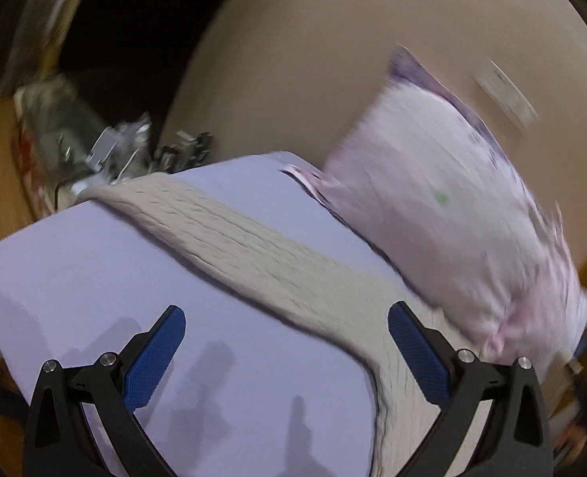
Between the lavender-covered bed located at (89, 263) and the beige wall located at (308, 65), which is further from where the shot was taken?
the beige wall

Between the beige ribbed knit garment located at (248, 248) and the pale pink pillow located at (447, 200), which is further from where the shot was taken?
the pale pink pillow

Between the spot at pixel (200, 354) and the spot at pixel (364, 247), which is further from where the shot was taken?
the spot at pixel (364, 247)

Between the spot at pixel (426, 419) and the spot at pixel (352, 189), which is further from where the shot was taken?
the spot at pixel (352, 189)

Between the spot at pixel (411, 306) and the spot at pixel (267, 379), which is further from where the shot was taken?
the spot at pixel (411, 306)

How far is the spot at pixel (406, 197) from me, looking through this camera? Round it.
13 inches

Checking: how far is the beige wall located at (308, 65) from the beige ribbed knit garment located at (248, 248)? Round it.
19 inches

